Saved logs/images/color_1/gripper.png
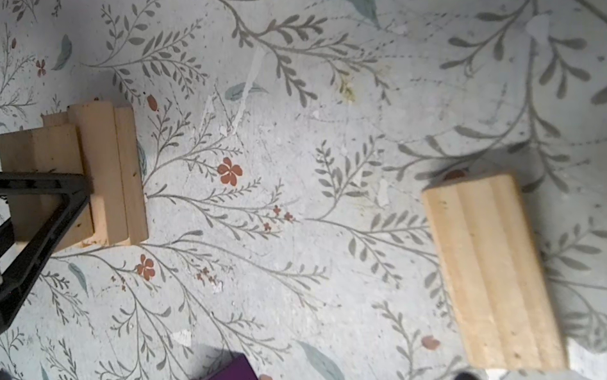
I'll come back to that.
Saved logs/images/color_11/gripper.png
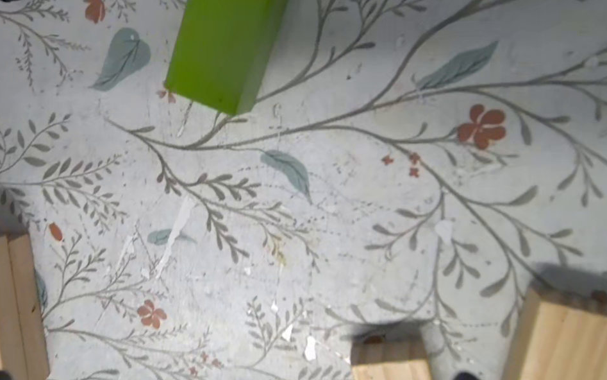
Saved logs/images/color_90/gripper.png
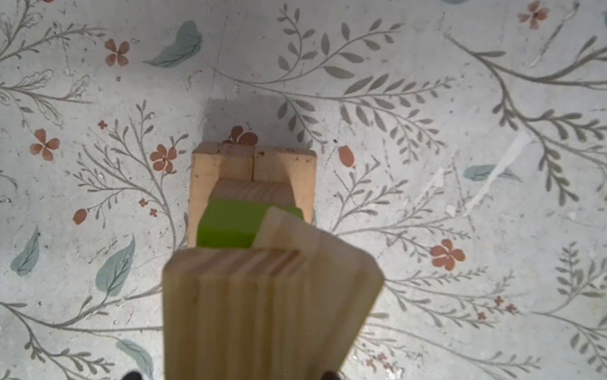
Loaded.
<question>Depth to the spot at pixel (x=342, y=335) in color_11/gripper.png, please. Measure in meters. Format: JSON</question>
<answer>{"estimate_m": 0.197}</answer>
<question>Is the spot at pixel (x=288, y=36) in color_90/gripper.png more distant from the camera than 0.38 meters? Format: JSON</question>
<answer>{"estimate": false}</answer>
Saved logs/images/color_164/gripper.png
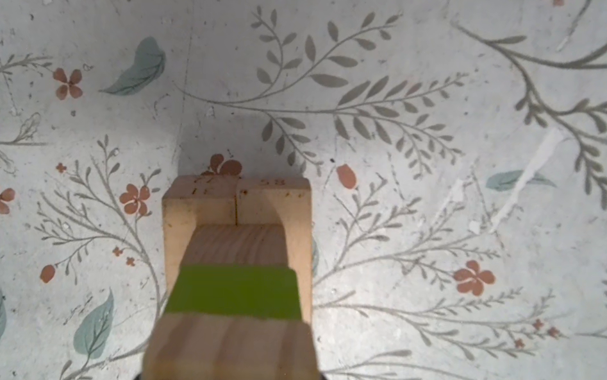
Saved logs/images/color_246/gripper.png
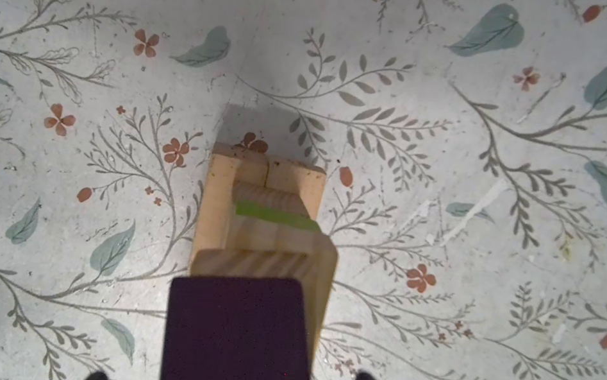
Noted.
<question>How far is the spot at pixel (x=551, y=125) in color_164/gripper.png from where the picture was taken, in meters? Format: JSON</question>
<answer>{"estimate_m": 0.173}</answer>
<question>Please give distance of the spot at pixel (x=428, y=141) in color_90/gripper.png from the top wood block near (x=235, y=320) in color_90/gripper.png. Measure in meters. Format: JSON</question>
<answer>{"estimate_m": 0.143}</answer>
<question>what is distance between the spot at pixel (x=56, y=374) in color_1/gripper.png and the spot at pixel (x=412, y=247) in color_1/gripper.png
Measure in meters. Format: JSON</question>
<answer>{"estimate_m": 0.295}</answer>
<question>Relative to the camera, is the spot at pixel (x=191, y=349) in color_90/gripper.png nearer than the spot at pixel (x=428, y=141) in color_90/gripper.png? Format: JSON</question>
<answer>{"estimate": true}</answer>
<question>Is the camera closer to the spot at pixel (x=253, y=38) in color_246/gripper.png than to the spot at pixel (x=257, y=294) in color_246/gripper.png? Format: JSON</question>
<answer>{"estimate": false}</answer>
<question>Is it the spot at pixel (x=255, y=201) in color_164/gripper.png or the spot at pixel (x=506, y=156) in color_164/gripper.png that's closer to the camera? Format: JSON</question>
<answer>{"estimate": "spot at pixel (x=255, y=201) in color_164/gripper.png"}</answer>
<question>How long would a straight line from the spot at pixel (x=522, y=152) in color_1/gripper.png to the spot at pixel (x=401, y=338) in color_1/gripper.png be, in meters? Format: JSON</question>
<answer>{"estimate_m": 0.083}</answer>
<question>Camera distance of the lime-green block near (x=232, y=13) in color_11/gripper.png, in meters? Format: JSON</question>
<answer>{"estimate_m": 0.144}</answer>
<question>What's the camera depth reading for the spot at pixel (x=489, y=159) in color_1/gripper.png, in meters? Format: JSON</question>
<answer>{"estimate_m": 0.166}</answer>
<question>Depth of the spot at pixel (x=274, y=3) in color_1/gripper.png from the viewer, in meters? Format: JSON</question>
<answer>{"estimate_m": 0.190}</answer>
